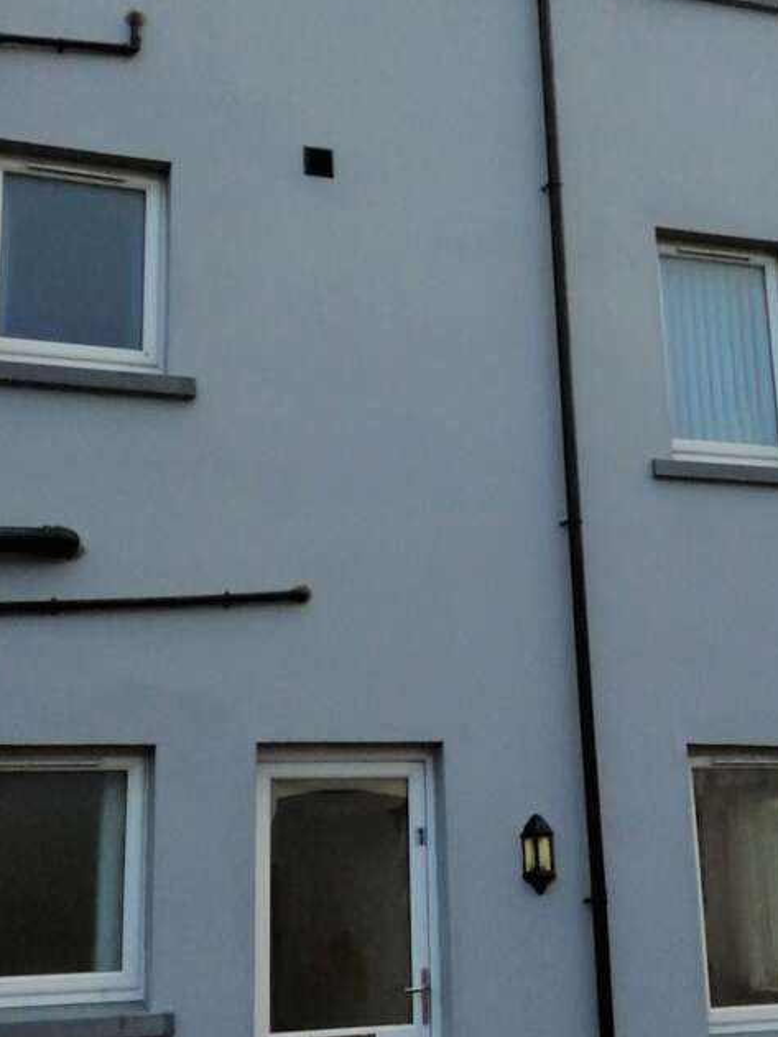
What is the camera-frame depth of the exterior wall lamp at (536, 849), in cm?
705.6
